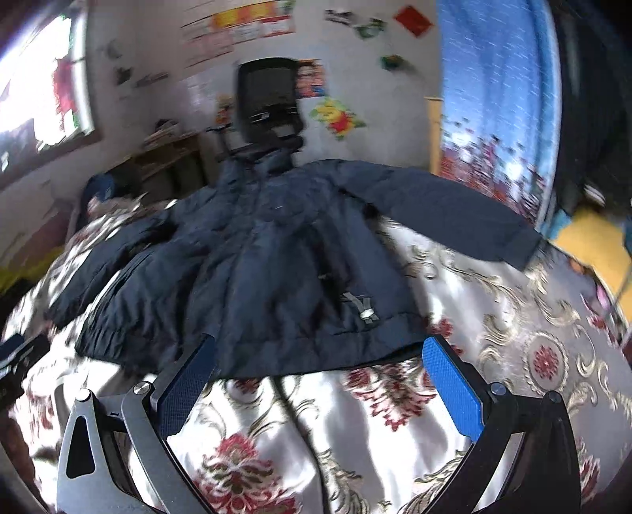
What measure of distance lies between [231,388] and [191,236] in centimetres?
30.0

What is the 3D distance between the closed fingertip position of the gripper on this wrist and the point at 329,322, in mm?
135

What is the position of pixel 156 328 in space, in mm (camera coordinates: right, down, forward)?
(-195, 74, 241)

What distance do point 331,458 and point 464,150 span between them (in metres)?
1.204

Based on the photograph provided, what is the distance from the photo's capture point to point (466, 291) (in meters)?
0.267

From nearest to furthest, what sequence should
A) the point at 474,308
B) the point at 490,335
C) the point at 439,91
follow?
the point at 490,335
the point at 474,308
the point at 439,91

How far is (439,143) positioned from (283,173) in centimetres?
119.3

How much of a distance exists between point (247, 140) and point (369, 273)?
3.686 feet

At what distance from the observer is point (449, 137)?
3.005ft

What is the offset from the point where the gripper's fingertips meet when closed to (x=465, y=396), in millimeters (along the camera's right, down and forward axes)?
(50, 8, -64)

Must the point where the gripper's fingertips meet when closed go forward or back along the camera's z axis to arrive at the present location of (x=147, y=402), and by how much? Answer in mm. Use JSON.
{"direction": "back", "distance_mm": 73}

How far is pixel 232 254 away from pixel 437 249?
1.041ft

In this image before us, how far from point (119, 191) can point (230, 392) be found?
3.774 ft

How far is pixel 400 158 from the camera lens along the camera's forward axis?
211.7cm

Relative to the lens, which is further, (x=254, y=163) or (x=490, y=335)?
(x=254, y=163)

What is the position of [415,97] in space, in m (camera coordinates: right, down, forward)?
(0.927, -1.608, 1.759)

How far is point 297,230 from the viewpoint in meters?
0.379

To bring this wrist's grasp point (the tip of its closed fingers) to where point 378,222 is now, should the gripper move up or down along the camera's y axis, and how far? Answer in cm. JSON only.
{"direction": "up", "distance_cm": 11.1}

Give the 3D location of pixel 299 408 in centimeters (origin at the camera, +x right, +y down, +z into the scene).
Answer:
(-1.7, 13.3, 20.3)

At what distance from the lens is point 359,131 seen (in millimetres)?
1944

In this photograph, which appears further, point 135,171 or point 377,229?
point 135,171

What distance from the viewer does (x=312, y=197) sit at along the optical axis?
1.664ft

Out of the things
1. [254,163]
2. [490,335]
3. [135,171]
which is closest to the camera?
[490,335]

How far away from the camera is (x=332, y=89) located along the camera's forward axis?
1695 millimetres

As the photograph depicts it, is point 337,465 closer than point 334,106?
Yes

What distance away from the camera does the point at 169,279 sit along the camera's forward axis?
0.286 m

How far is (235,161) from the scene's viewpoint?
0.678 metres
